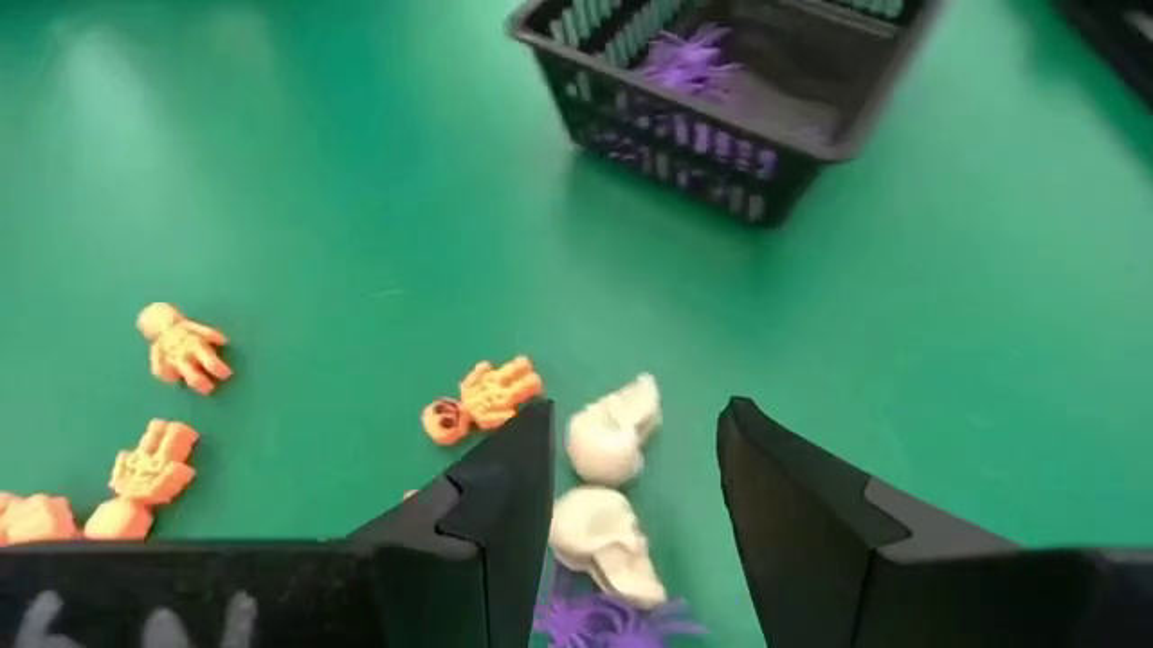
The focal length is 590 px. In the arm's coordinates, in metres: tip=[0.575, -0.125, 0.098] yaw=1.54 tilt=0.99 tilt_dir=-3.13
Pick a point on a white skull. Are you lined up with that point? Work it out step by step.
White skull: at (599, 542)
Going straight down, the gripper lands at: (632, 509)
Error right in the picture ≈ -0.009 m
Error up in the picture ≈ -0.008 m
Picture right, in the arm's axes = (cos(yaw), sin(yaw)) = (cos(1.54), sin(1.54)) = (0.031, 1.000)
Picture up, in the arm's axes = (-sin(yaw), cos(yaw)) = (-1.000, 0.031)
Move = error right * picture right + error up * picture up = -0.009 * (0.031, 1.000) + (-0.008) * (-1.000, 0.031) = (0.008, -0.009) m
Target = tip + move = (0.575, -0.125) + (0.008, -0.009) = (0.583, -0.134) m
Length of the move = sqrt(0.008^2 + (-0.009)^2) = 0.012 m
Lined up (within 0.02 m)? 0.012 < 0.02, so yes
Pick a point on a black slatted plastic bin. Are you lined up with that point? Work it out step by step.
Black slatted plastic bin: at (743, 150)
Going straight down, the gripper lands at: (632, 509)
Error right in the picture ≈ 0.038 m
Error up in the picture ≈ 0.099 m
Picture right, in the arm's axes = (cos(yaw), sin(yaw)) = (cos(1.54), sin(1.54)) = (0.031, 1.000)
Picture up, in the arm's axes = (-sin(yaw), cos(yaw)) = (-1.000, 0.031)
Move = error right * picture right + error up * picture up = 0.038 * (0.031, 1.000) + 0.099 * (-1.000, 0.031) = (-0.098, 0.041) m
Target = tip + move = (0.575, -0.125) + (-0.098, 0.041) = (0.477, -0.084) m
Length of the move = sqrt((-0.098)^2 + 0.041^2) = 0.106 m
Lined up (within 0.02 m)? 0.106 >= 0.02, so no
